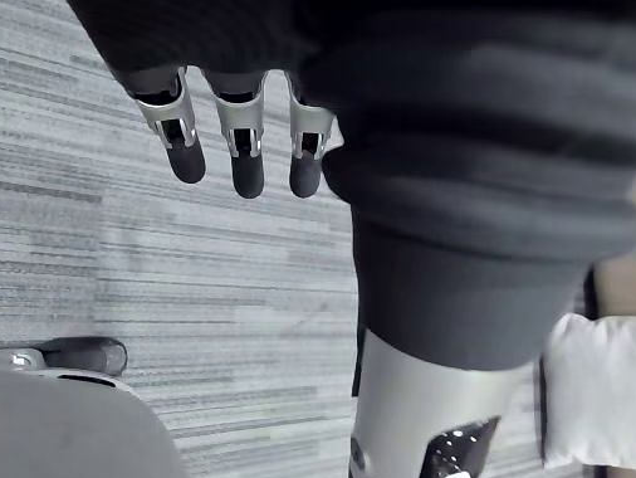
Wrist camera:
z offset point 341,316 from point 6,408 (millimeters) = 513
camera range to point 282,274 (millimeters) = 656
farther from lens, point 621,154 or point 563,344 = point 563,344
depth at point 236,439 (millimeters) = 600
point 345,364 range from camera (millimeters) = 697
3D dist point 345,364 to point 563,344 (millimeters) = 688
